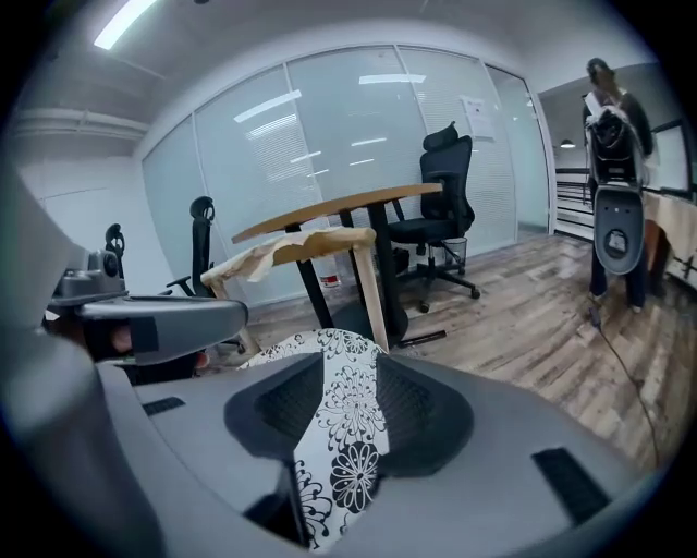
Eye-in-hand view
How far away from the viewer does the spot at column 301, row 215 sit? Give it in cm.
34 cm
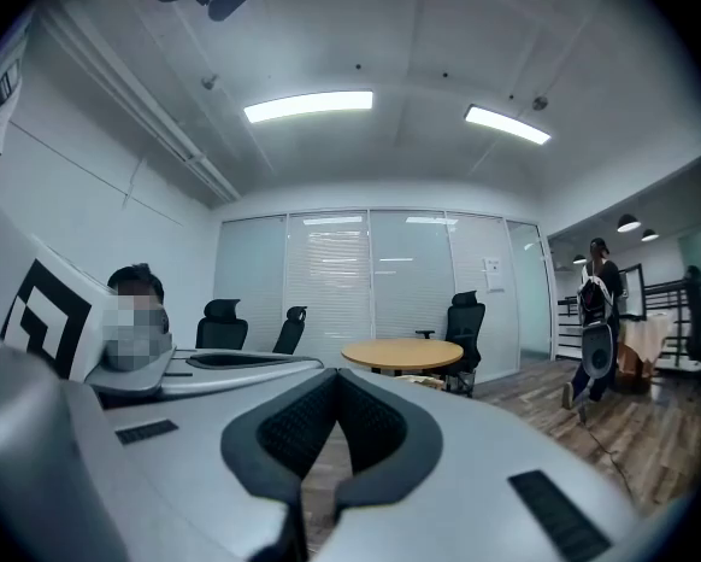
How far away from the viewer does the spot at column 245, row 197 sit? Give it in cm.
239 cm
